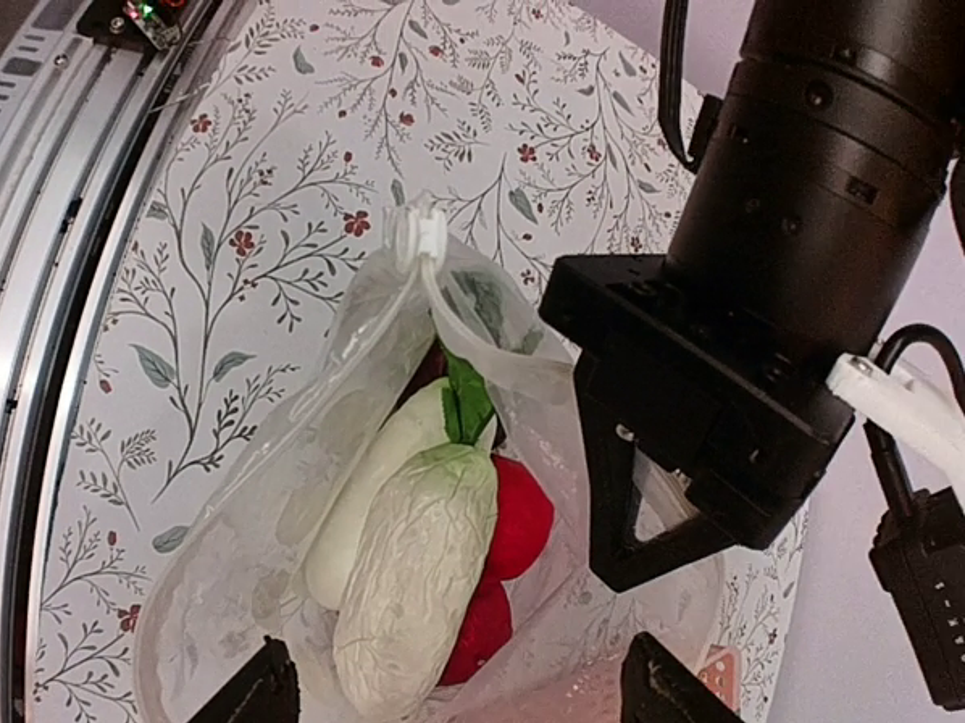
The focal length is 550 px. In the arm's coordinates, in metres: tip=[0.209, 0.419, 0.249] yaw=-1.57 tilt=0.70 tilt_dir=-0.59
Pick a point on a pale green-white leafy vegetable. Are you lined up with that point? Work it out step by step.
Pale green-white leafy vegetable: at (428, 528)
Going straight down, the gripper lands at: (284, 523)
Gap right in the image ≈ 0.038 m
Gap up in the image ≈ 0.012 m
Image right, in the arm's axes = (cos(yaw), sin(yaw)) = (cos(-1.57), sin(-1.57)) = (0.001, -1.000)
Image up, in the arm's axes = (-sin(yaw), cos(yaw)) = (1.000, 0.001)
Move = gap right × image right + gap up × image up = 0.038 × (0.001, -1.000) + 0.012 × (1.000, 0.001) = (0.012, -0.038) m
Goal = tip + move = (0.209, 0.419) + (0.012, -0.038) = (0.221, 0.381) m
Length of the move = √(0.012² + (-0.038)²) = 0.040 m
Lined up (within 0.02 m)? 0.040 ≥ 0.02, so no
